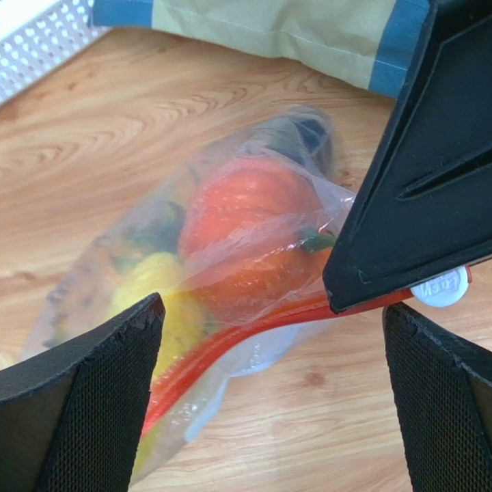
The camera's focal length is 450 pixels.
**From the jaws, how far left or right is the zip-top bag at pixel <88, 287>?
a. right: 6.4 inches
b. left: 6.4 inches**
b.

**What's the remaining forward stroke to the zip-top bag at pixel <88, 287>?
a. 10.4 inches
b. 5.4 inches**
b.

